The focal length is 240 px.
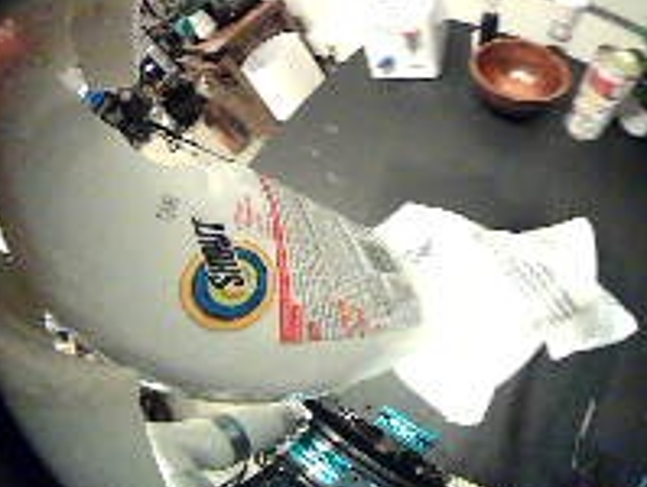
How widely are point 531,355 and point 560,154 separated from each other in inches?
13.45

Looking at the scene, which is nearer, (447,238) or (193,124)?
(447,238)

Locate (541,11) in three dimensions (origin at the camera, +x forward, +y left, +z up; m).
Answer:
(0.235, -0.473, 0.533)

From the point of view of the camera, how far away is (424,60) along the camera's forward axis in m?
0.369

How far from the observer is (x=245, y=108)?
123.0 centimetres

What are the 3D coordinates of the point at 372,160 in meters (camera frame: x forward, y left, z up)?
(0.430, -0.087, 0.153)

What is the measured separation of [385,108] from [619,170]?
49.1 cm

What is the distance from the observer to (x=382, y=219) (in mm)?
397

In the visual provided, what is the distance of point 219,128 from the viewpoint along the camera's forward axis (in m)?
1.637

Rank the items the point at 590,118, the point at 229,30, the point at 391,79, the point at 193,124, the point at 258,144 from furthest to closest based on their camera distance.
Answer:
1. the point at 193,124
2. the point at 258,144
3. the point at 229,30
4. the point at 391,79
5. the point at 590,118

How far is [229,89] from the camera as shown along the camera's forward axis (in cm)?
106.4

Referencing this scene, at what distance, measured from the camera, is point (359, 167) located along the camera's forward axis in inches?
17.33

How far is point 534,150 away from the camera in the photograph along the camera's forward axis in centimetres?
29.0

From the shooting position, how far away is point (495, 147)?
0.326 m

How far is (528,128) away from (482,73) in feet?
0.464

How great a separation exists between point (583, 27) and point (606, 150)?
325 millimetres

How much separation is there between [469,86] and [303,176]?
1.321 feet

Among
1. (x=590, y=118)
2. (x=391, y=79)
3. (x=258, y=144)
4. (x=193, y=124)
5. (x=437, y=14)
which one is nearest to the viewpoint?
(x=590, y=118)

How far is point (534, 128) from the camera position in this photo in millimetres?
294

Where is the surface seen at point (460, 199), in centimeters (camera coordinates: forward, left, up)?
(34.2, -21.5, 6.5)

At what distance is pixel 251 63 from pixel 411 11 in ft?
2.815

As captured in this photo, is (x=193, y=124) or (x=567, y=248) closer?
(x=567, y=248)
